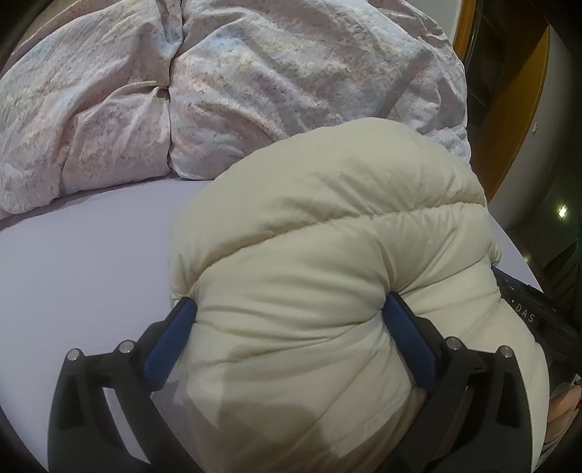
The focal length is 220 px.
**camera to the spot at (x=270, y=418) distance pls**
Roughly 0.067 m.

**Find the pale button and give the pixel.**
No pale button visible.

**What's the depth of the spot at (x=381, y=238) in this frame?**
Roughly 0.089 m.

